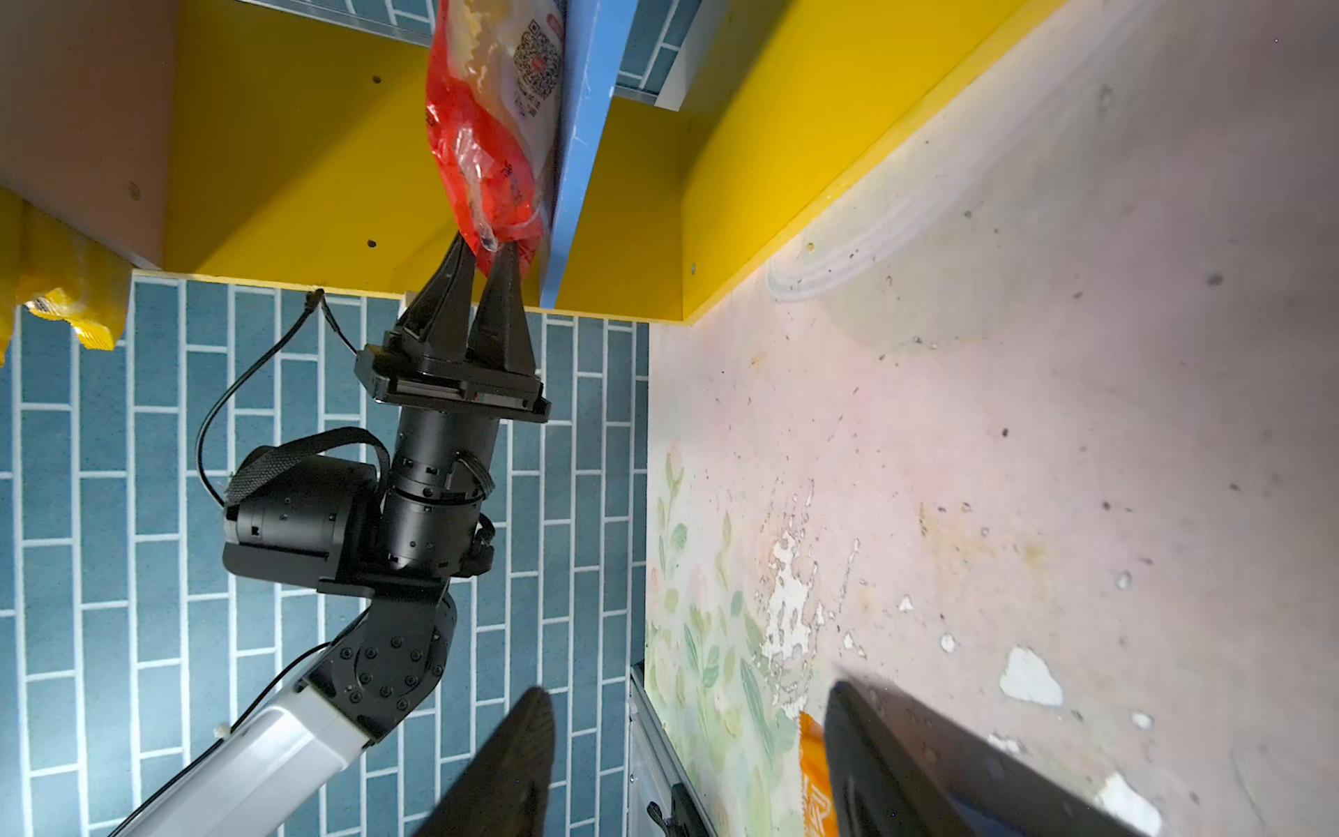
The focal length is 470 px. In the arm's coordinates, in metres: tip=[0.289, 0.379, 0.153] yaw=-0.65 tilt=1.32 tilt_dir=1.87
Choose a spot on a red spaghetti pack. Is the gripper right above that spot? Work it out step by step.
Red spaghetti pack: pixel (495, 62)
Going straight down, the gripper lands at: (1129, 643)
Error right in the image ~ -0.111 m
Error up in the image ~ 0.224 m
Image right, in the arm's axes = (cos(yaw), sin(yaw)) = (cos(-0.65), sin(-0.65)) = (0.796, -0.605)
Image up, in the arm's axes = (-sin(yaw), cos(yaw)) = (0.605, 0.796)
Move = error right * image right + error up * image up = -0.111 * (0.796, -0.605) + 0.224 * (0.605, 0.796) = (0.047, 0.245) m
New position = tip + move = (0.289, 0.379) + (0.047, 0.245) = (0.336, 0.624) m
Length of the move = sqrt(0.047**2 + 0.245**2) = 0.249 m
Lined up (within 0.02 m)? 0.249 >= 0.02, so no
